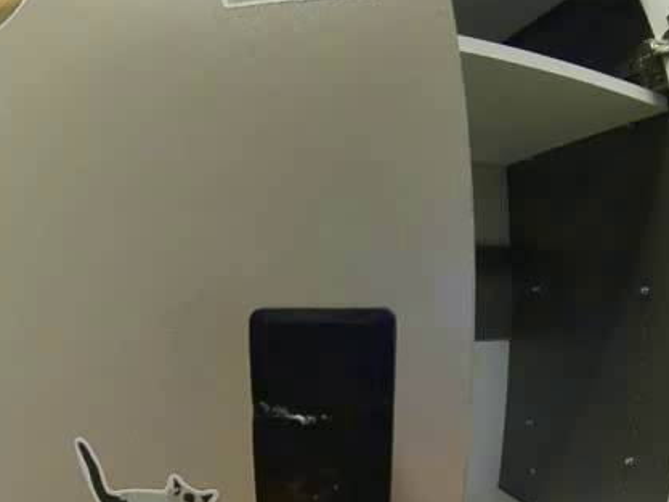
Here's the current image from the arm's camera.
<question>Tell me how far into the scene the spot at column 634, row 95 sits, measured from the camera.
a) 33 cm b) 69 cm c) 16 cm d) 145 cm</question>
<answer>a)</answer>
<question>camera to the spot at column 604, row 257 distance pls
a) 41 cm b) 77 cm c) 22 cm</question>
<answer>a)</answer>
<question>Guess how far the spot at column 621, row 368 is from the lens.
a) 38 cm b) 66 cm</question>
<answer>a)</answer>
<question>Which is the more faraway one, the spot at column 573, row 40 or the spot at column 485, row 276?
a) the spot at column 485, row 276 b) the spot at column 573, row 40</question>
<answer>a)</answer>
